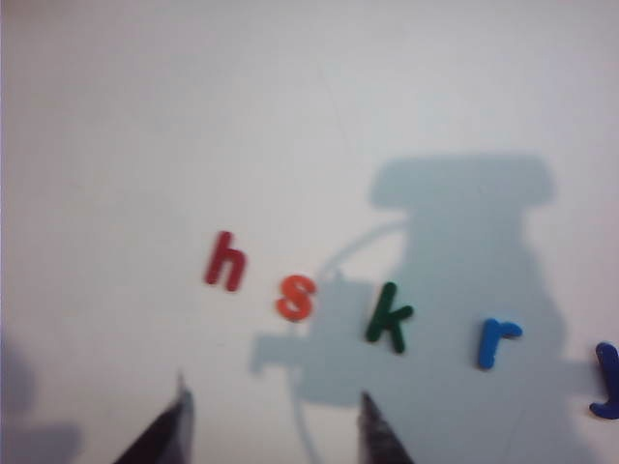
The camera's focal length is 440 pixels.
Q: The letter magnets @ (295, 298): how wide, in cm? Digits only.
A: 1.7
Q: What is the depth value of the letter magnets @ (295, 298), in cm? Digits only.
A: 24.1
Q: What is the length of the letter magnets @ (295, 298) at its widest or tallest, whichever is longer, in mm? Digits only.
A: 26
